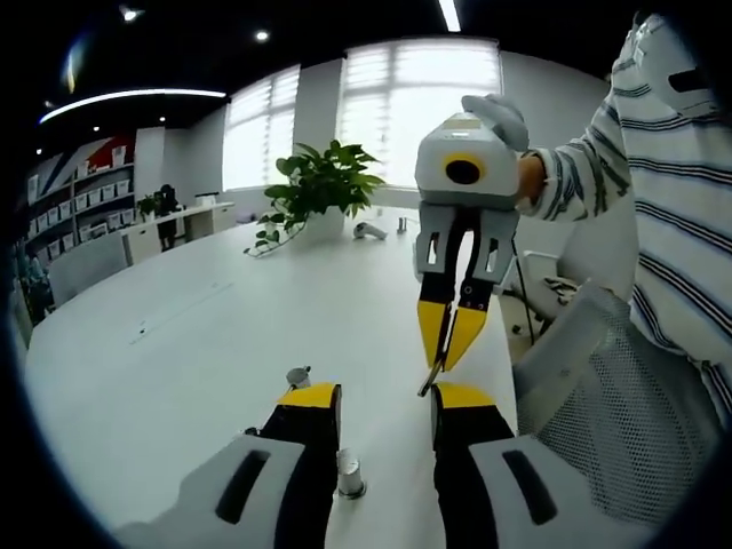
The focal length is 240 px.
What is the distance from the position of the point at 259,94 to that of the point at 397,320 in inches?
157.83

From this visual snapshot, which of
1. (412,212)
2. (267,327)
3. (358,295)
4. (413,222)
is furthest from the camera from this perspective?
(412,212)

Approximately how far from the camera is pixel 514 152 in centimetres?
13.2

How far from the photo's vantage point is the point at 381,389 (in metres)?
0.26

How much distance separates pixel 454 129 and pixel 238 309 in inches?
17.09

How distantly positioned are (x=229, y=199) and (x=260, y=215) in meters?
0.83

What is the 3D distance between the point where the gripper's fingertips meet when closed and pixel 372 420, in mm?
134

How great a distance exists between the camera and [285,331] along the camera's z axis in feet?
1.14

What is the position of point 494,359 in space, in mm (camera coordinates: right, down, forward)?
(161, 115, 306)

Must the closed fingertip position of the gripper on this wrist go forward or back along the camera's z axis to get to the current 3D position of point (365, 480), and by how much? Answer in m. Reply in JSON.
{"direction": "forward", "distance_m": 0.038}

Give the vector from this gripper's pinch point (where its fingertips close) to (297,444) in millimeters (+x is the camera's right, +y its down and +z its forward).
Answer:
(-28, -10, -59)

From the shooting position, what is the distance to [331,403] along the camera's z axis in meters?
0.09

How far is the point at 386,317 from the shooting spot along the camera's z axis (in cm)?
40.5

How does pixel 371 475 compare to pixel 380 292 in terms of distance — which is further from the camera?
pixel 380 292

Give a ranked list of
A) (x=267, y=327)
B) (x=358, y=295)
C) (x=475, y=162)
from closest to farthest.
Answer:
(x=475, y=162) → (x=267, y=327) → (x=358, y=295)

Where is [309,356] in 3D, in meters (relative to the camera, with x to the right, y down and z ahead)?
(-0.097, 0.103, 0.303)

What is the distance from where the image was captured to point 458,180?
0.485 ft

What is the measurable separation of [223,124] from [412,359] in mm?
4669

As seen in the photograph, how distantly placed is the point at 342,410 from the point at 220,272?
51.9 centimetres

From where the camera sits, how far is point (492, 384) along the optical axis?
262 millimetres

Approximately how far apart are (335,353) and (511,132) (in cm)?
31.3

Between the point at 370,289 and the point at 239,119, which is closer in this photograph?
the point at 370,289

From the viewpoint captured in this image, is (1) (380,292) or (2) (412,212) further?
(2) (412,212)

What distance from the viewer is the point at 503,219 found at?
0.16 m

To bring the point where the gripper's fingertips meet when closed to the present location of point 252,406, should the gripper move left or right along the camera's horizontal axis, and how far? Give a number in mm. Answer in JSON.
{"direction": "left", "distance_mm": 145}

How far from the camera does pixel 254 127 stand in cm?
272.1

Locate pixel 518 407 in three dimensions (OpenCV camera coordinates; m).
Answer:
(0.184, 0.173, 0.255)
